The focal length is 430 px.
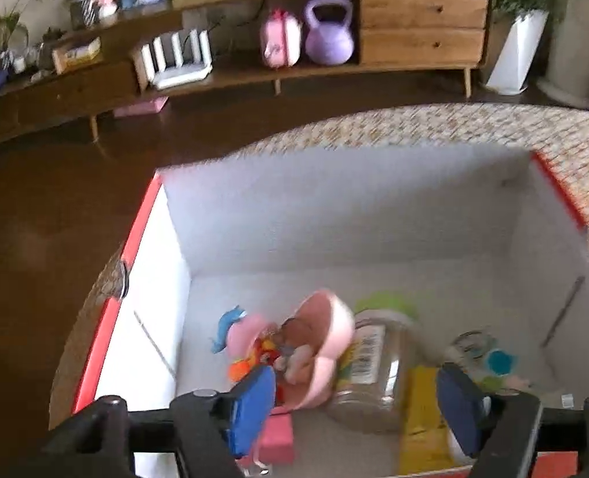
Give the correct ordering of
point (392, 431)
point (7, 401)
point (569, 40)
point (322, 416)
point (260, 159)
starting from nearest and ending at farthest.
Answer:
point (392, 431) < point (322, 416) < point (260, 159) < point (7, 401) < point (569, 40)

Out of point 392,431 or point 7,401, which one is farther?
point 7,401

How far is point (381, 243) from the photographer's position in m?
0.338

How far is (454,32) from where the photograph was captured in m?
1.447

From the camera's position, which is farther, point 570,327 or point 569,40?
point 569,40

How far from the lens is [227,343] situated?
0.284 m

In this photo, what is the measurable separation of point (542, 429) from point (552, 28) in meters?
2.052

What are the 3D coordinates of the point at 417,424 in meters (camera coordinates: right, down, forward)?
(0.066, 0.103, 0.217)

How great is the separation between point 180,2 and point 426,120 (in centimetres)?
136.7

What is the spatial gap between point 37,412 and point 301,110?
1.361 m

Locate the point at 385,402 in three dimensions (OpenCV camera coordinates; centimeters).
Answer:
(4.9, 9.1, 22.6)

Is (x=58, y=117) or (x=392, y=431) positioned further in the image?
(x=58, y=117)

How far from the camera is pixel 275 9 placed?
1495mm

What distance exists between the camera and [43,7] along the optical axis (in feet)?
4.863

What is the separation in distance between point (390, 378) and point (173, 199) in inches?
7.68

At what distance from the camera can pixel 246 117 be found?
165.5 centimetres

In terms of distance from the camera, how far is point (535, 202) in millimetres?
279

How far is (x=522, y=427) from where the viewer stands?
3.05 inches

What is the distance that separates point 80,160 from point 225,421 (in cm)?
177.0

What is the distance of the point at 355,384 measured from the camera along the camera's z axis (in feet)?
0.758

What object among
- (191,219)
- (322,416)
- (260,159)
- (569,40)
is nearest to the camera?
(322,416)

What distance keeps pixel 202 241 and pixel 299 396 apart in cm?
15.1

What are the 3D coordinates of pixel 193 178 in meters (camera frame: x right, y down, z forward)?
(-0.072, -0.043, 0.300)
